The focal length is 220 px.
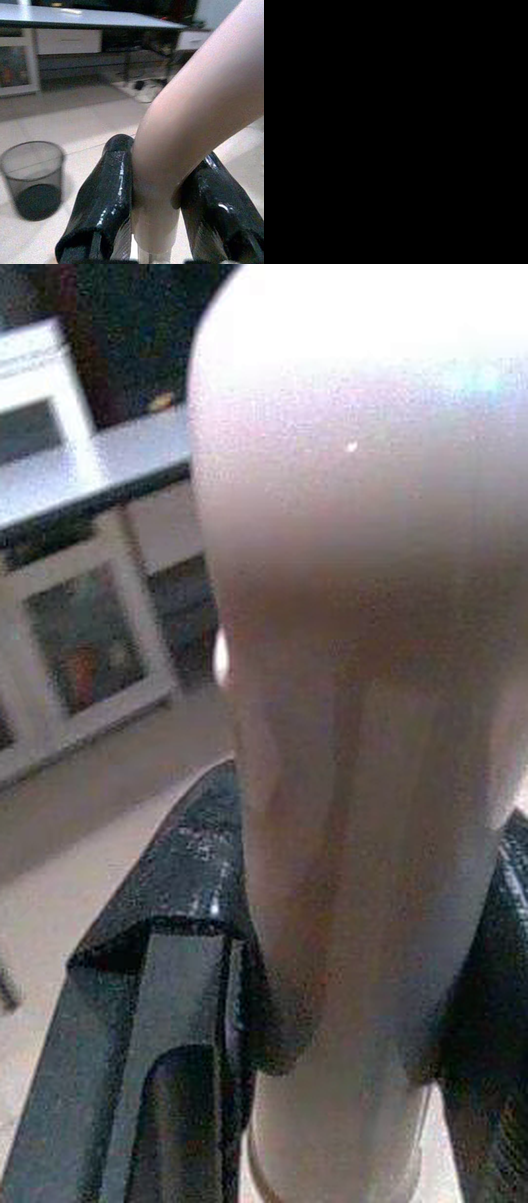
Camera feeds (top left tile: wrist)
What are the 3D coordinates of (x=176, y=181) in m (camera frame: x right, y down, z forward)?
(0.013, 0.015, 0.067)

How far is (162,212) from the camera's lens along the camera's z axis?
77 millimetres

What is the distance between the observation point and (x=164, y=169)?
0.211 ft

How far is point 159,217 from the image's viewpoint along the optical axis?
0.259 ft

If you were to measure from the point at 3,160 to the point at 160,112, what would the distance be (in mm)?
911

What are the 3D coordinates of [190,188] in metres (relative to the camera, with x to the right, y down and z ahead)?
(0.018, 0.017, 0.067)

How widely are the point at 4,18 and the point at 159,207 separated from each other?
3.725 feet

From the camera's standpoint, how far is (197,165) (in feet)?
0.223

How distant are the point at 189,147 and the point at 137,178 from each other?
2.0cm

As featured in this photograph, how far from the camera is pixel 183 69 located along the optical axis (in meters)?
0.060

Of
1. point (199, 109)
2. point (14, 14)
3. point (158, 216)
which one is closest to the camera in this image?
point (199, 109)

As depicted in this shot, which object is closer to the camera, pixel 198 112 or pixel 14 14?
pixel 198 112

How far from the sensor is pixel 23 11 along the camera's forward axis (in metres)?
1.160

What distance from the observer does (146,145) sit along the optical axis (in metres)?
0.065

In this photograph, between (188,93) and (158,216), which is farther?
(158,216)

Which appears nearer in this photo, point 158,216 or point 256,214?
point 256,214

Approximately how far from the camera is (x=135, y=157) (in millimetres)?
70

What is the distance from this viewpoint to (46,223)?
34.39 inches

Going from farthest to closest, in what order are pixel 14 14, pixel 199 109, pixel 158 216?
pixel 14 14 → pixel 158 216 → pixel 199 109

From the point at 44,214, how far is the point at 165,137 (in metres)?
0.939

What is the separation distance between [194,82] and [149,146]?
0.021 metres

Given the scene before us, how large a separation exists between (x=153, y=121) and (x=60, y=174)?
2.812ft

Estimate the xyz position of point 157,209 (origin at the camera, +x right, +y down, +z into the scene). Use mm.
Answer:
(9, 27, 76)
